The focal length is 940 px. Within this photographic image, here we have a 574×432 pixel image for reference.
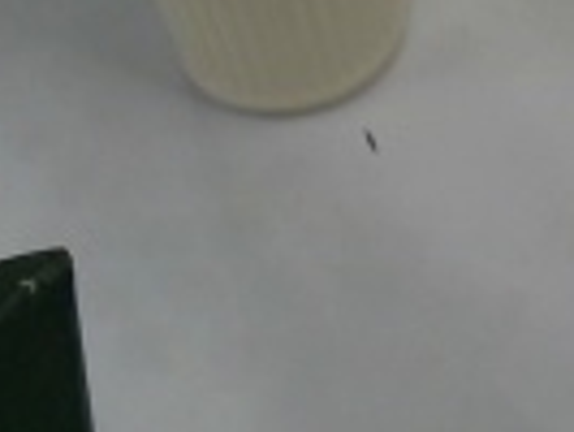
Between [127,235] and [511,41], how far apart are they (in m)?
0.101

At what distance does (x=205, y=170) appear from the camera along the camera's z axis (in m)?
0.222

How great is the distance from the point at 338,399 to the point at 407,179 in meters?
0.053

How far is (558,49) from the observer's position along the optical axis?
0.219m

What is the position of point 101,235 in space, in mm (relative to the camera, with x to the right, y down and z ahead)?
(-40, 4, 219)

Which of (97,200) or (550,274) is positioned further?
(97,200)

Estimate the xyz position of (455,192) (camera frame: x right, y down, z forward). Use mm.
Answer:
(37, -5, 203)

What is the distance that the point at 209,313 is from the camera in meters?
0.201

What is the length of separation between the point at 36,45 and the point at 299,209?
0.092 m

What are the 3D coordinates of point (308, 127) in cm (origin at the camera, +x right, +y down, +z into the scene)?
(0.6, -2.1, 22.3)

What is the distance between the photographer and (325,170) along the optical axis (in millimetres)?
214

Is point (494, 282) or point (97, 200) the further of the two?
point (97, 200)

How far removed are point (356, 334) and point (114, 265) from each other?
5.7cm

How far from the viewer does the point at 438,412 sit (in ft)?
0.580

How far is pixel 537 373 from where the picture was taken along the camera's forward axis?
0.176 meters

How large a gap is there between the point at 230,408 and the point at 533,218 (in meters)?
0.073

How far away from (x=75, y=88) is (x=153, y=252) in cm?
5.7

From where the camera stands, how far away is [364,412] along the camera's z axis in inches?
7.11

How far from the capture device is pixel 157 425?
0.623 ft

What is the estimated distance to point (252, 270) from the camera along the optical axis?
0.671ft
